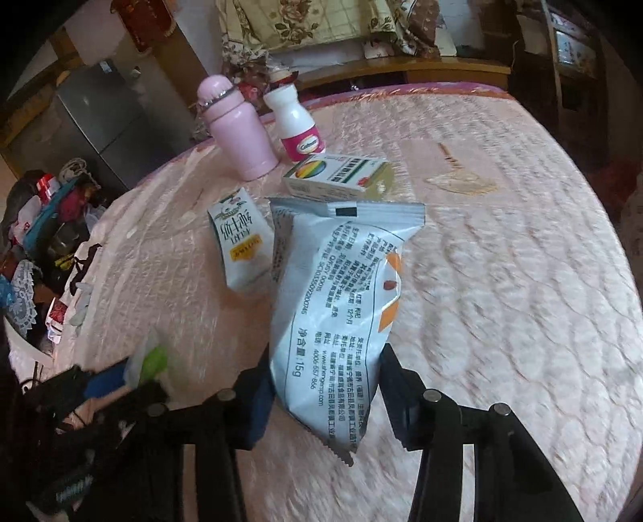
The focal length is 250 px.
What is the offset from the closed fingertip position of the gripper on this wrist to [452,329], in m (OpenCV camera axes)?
(0.078, -0.007, 0.008)

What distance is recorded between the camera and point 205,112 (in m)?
0.233

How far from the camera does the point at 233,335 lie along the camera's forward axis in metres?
0.190

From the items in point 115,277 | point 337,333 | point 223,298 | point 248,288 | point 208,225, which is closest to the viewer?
point 337,333

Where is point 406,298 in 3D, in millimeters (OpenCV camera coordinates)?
(54, 11, 159)

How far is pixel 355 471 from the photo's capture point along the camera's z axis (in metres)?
0.110

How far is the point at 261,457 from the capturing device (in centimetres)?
12.9

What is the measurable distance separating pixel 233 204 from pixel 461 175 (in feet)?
0.757

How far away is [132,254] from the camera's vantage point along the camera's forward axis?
37.8cm

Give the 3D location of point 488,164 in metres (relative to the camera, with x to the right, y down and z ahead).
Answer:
(0.175, -0.127, 0.201)

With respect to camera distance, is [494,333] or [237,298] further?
[237,298]

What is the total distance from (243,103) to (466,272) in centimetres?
32.3

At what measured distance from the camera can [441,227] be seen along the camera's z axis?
180mm

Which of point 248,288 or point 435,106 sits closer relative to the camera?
point 248,288

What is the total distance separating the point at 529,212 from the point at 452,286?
115 millimetres

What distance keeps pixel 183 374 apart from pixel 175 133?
2227 mm

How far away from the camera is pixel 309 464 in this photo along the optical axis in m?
0.119

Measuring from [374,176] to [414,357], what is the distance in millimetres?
150

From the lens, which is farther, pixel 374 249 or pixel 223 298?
pixel 223 298

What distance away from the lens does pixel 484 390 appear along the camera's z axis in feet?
0.362

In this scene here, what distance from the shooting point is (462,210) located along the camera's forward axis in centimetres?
18.2

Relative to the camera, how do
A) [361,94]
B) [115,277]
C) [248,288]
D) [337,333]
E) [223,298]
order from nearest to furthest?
[337,333] < [248,288] < [223,298] < [115,277] < [361,94]

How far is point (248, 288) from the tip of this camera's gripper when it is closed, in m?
0.075

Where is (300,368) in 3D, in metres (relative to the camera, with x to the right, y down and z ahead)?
(-0.009, 0.032, 0.088)

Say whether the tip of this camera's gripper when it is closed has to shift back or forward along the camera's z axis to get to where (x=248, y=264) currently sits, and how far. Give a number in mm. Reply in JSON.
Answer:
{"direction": "forward", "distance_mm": 42}

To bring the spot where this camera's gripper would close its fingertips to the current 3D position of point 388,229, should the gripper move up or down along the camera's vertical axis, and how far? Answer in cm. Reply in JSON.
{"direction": "up", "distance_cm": 5.8}

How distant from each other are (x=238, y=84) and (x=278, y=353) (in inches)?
62.52
